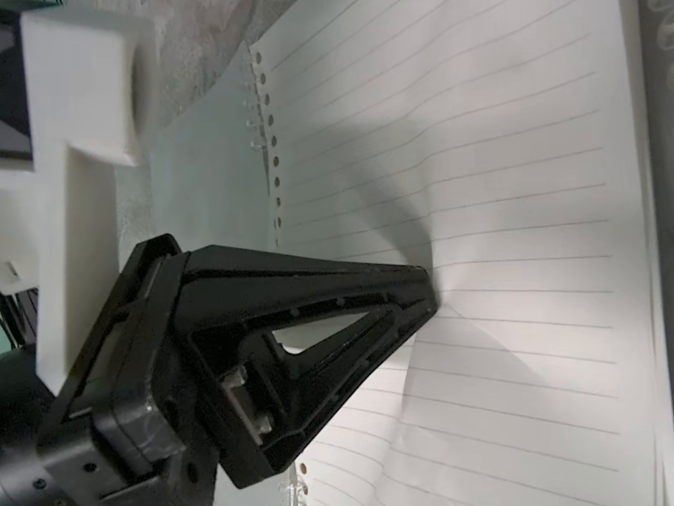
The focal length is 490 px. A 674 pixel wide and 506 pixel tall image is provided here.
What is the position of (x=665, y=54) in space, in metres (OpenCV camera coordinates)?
(0.081, -0.045, 0.115)

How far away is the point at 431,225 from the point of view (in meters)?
0.174

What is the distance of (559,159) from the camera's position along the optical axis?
0.446 feet

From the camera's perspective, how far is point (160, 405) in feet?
0.421

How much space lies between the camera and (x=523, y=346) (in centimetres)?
14.7

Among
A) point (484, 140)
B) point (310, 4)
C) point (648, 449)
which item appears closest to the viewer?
point (648, 449)

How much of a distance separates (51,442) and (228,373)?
0.154 feet

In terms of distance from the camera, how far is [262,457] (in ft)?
0.541

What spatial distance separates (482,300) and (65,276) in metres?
0.120

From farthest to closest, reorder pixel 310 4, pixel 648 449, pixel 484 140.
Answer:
1. pixel 310 4
2. pixel 484 140
3. pixel 648 449

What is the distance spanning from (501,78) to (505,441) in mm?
107

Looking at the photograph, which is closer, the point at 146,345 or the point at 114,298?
the point at 146,345

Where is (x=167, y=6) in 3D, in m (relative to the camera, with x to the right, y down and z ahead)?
(-0.116, -0.161, 0.370)

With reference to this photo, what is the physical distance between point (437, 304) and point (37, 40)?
13.1 centimetres

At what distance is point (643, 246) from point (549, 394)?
48 mm

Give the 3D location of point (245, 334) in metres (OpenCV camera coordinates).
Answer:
(-0.027, 0.023, 0.155)

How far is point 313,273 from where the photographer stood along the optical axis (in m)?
0.170

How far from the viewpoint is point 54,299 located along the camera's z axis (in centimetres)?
13.7

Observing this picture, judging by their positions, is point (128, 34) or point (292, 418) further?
point (292, 418)

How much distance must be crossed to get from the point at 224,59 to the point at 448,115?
18.1 cm

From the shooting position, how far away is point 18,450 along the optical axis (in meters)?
0.161

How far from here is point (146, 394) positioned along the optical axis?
0.126 meters
